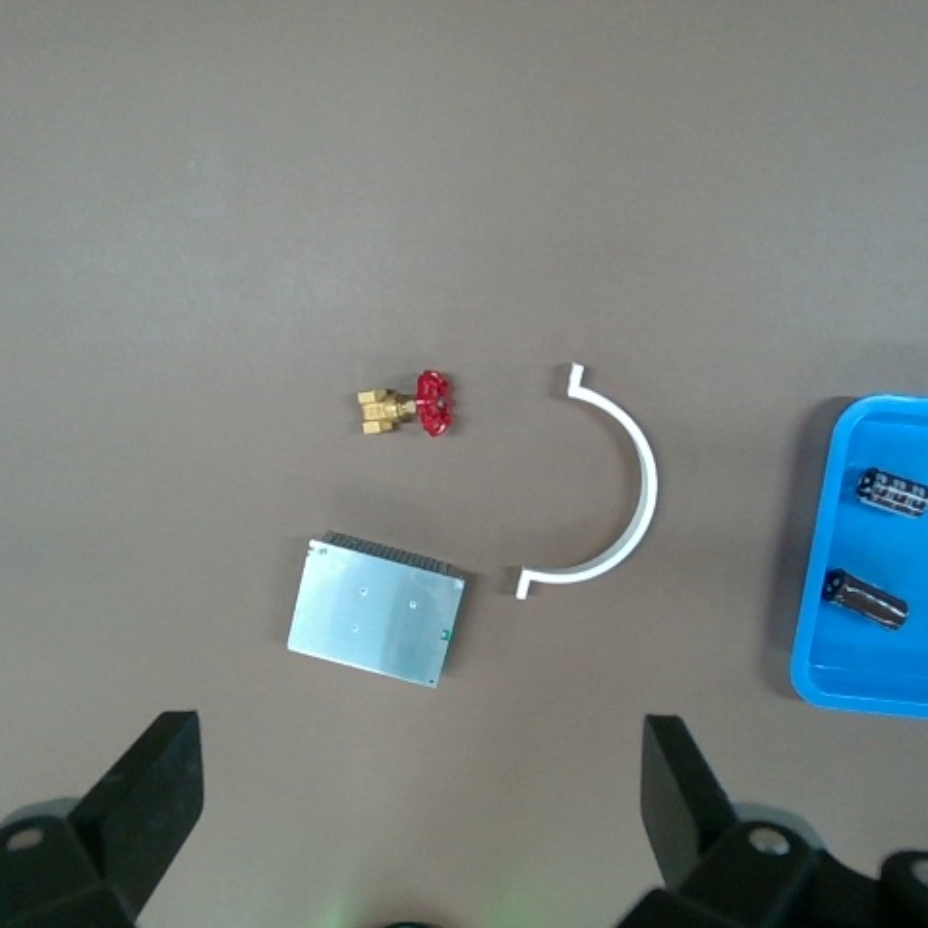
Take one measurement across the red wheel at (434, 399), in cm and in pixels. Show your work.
True size ≈ 4.9 cm
Endpoints: (434, 372), (434, 435)
Size in the image = 435 - 372 = 63 px
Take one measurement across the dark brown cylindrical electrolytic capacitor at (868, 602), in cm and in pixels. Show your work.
True size ≈ 6.6 cm
Endpoints: (825, 581), (903, 619)
Size in the image = √((903 - 825)² + (619 - 581)²) = 87 px
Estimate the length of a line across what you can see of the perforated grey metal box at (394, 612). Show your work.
True size ≈ 13.0 cm
Endpoints: (300, 588), (453, 627)
Size in the image = √((453 - 300)² + (627 - 588)²) = 158 px
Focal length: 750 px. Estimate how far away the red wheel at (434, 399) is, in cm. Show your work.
Depth = focal length × true size / size in the image = 750 × 4.9 / 63 = 58.3 cm
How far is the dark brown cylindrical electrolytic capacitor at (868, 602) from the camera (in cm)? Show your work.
Depth = focal length × true size / size in the image = 750 × 6.6 / 87 = 56.9 cm
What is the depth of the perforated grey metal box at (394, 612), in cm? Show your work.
Depth = focal length × true size / size in the image = 750 × 13.0 / 158 = 61.7 cm
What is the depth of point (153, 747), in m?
0.133
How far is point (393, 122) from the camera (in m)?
0.586
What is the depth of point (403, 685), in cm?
66.7
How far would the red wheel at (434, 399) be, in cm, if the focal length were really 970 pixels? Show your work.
Depth = focal length × true size / size in the image = 970 × 4.9 / 63 = 75.4 cm
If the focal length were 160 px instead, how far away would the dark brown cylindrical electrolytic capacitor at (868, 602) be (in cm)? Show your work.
Depth = focal length × true size / size in the image = 160 × 6.6 / 87 = 12.1 cm
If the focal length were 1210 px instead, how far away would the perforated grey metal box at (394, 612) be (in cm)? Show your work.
Depth = focal length × true size / size in the image = 1210 × 13.0 / 158 = 99.6 cm
